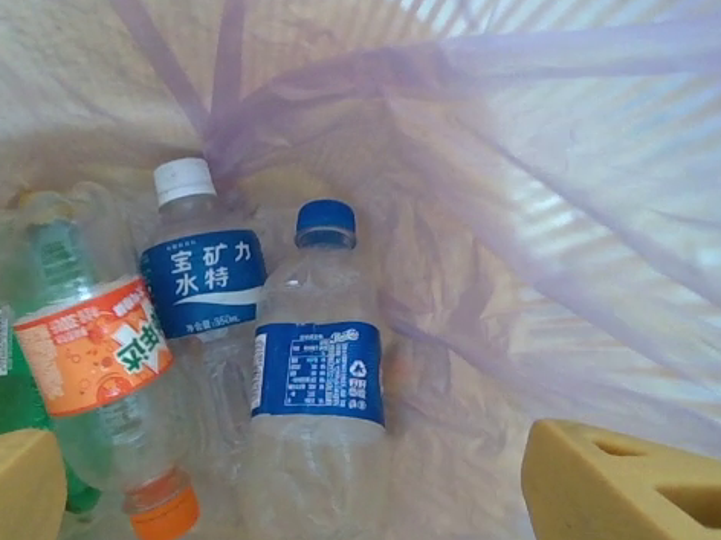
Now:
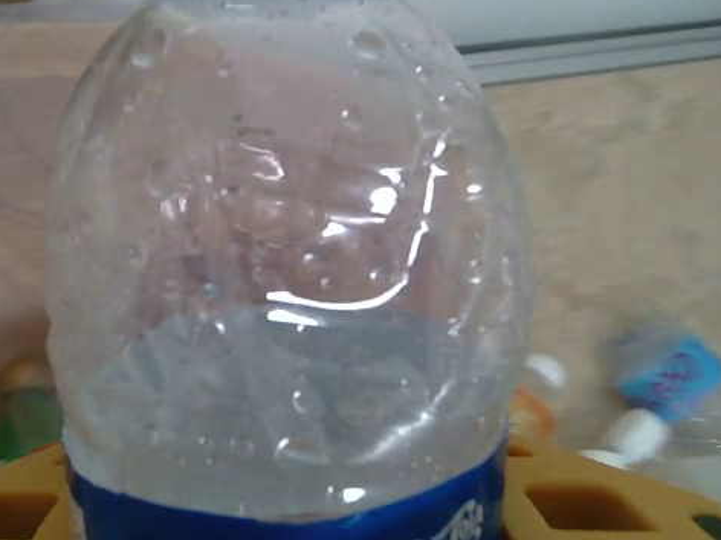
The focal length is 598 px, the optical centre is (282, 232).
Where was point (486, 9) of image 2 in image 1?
out of view
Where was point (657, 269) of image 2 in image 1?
out of view
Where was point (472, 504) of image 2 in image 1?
on the gripper
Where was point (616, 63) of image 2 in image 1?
out of view
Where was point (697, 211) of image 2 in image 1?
out of view
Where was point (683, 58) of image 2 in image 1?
out of view
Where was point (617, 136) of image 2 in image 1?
out of view
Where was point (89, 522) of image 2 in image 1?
on the gripper
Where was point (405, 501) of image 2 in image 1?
on the gripper
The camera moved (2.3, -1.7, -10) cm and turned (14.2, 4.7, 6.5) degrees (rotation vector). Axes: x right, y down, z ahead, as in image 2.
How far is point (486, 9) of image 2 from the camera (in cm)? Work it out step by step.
In image 1: out of view, so can't triangulate
Depth ≈ 64.8 cm
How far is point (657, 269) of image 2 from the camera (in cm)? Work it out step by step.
In image 1: out of view, so can't triangulate
Depth ≈ 52.8 cm
